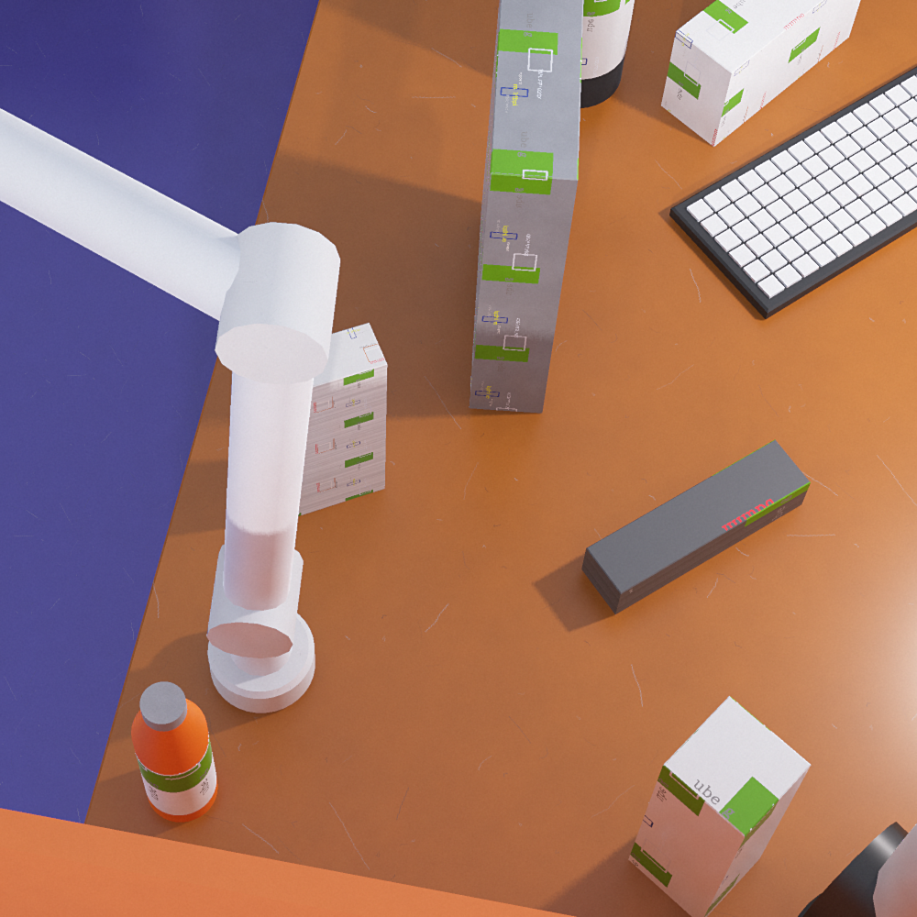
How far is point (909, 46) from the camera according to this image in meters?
1.82

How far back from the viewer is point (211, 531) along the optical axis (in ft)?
5.08

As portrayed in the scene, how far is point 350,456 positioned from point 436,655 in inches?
6.47

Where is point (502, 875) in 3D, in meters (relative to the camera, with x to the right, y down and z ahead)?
(0.032, 0.298, 1.421)

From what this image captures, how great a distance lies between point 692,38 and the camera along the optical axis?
1685mm

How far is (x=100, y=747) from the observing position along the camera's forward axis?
2306 mm

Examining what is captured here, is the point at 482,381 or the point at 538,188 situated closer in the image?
the point at 538,188

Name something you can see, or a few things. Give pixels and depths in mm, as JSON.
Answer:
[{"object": "box", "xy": [526, 200], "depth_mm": 1366}]

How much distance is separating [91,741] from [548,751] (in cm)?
98.1

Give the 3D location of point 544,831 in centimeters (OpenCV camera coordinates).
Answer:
(6.2, 27.0, 143.9)

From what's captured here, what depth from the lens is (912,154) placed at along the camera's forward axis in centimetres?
173.9

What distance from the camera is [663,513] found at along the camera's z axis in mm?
1529

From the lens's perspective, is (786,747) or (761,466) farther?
(761,466)

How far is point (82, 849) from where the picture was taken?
101.5 cm

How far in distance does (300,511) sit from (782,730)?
40.6cm

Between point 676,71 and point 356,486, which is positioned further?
point 676,71

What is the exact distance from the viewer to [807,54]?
1774mm

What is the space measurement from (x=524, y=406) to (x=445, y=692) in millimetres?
254
